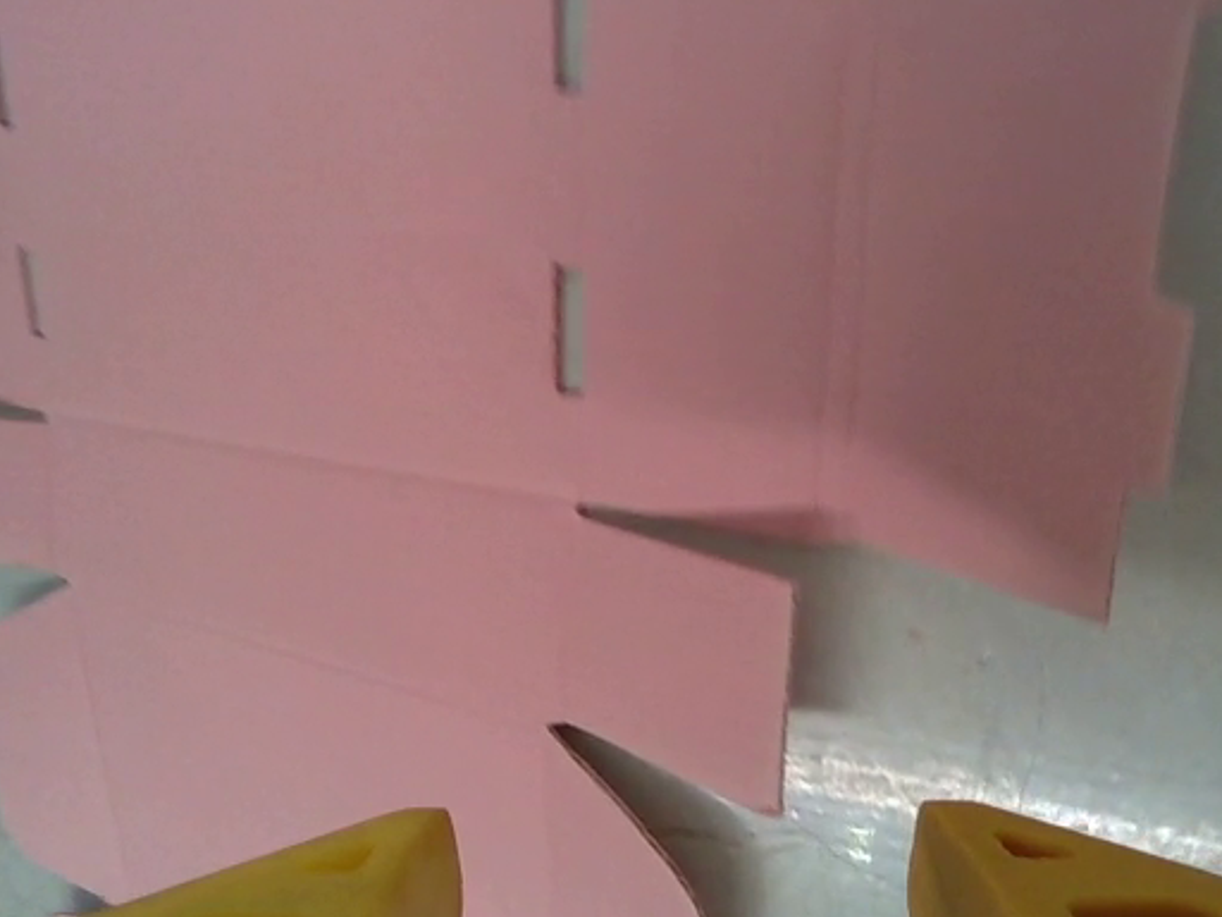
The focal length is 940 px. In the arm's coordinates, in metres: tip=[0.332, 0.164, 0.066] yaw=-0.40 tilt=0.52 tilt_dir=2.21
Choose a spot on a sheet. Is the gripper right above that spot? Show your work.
Sheet: pixel (344, 290)
Where the gripper would land: (842, 670)
Gap right in the image ~ -0.093 m
Gap up in the image ~ 0.057 m
Image right, in the arm's axes = (cos(yaw), sin(yaw)) = (cos(-0.40), sin(-0.40)) = (0.921, -0.389)
Image up, in the arm's axes = (-sin(yaw), cos(yaw)) = (0.389, 0.921)
Move = gap right * image right + gap up * image up = -0.093 * (0.921, -0.389) + 0.057 * (0.389, 0.921) = (-0.063, 0.089) m
Goal = tip + move = (0.332, 0.164) + (-0.063, 0.089) = (0.269, 0.253) m
Length of the move = sqrt((-0.063)**2 + 0.089**2) = 0.109 m
Lined up (within 0.02 m)? 0.109 >= 0.02, so no
